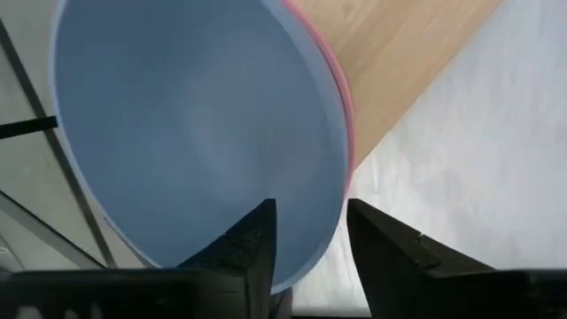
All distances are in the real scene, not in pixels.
Between the point at column 101, row 70 and the point at column 493, row 114, what's the distance? Reply in plain English. The distance from the point at column 101, row 70 to the point at column 493, row 114 is 28.5 centimeters.
Compute the depth of the point at column 391, row 306 in camera coordinates. Reply in plain English. In this image, the depth of the point at column 391, row 306 is roughly 7.3 centimeters.
How far away does the point at column 101, row 70 sit from the point where this was shot? Reply in plain English. From the viewpoint of this photo, the point at column 101, row 70 is 15.8 centimeters away.
What's the 3D distance the point at column 125, row 187 to the point at column 391, row 306? Reply in plain English. The point at column 125, row 187 and the point at column 391, row 306 are 16.2 centimeters apart.
How far into the scene is the point at column 88, row 19, counting from the camera? Reply in plain English. The photo places the point at column 88, row 19 at a depth of 13.4 centimeters.
So is the point at column 493, row 114 further from the camera than 43 centimeters, would you say? Nope.
Where along the depth axis is the point at column 125, row 187, counting from the camera? Reply in plain English. The point at column 125, row 187 lies at roughly 17.4 centimeters from the camera.
